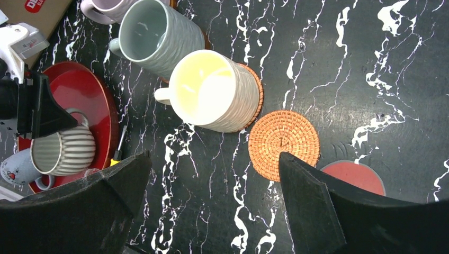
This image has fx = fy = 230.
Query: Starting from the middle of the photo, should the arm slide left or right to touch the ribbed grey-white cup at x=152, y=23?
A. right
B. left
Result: B. left
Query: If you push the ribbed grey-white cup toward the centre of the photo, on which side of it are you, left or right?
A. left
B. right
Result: A. left
